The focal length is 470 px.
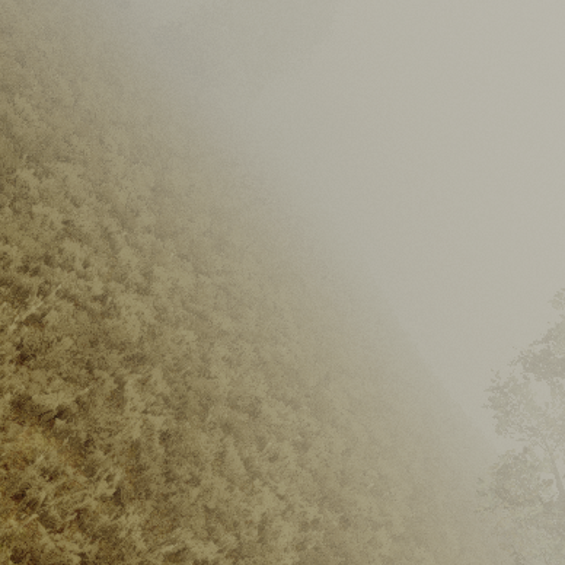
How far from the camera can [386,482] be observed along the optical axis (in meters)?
12.3

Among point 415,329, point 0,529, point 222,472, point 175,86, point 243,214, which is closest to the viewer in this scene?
point 0,529

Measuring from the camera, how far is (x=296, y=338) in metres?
14.5

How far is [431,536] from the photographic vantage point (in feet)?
35.8

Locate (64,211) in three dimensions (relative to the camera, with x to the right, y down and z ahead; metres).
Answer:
(-3.98, -1.24, 8.45)

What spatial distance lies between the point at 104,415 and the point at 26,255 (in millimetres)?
2911

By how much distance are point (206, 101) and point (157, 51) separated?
561cm

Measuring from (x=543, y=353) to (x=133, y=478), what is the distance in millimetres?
16503

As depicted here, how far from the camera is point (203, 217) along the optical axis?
1559 cm

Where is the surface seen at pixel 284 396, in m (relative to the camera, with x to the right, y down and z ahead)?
(0.04, 2.84, 11.13)

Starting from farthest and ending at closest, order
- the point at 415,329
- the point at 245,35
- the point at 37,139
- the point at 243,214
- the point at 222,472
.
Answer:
the point at 415,329, the point at 245,35, the point at 243,214, the point at 37,139, the point at 222,472

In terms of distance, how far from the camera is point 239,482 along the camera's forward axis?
6749 mm

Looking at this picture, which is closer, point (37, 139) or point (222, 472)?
point (222, 472)

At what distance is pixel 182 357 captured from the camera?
8246 millimetres

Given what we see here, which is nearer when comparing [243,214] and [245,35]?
[243,214]

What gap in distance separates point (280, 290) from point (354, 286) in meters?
19.1

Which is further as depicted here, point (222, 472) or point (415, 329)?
point (415, 329)

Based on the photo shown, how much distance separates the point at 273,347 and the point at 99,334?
20.2 feet

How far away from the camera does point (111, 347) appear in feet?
22.3

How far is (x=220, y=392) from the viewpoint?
816 cm

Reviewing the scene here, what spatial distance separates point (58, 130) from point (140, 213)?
248 centimetres

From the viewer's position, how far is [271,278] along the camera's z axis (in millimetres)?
18182
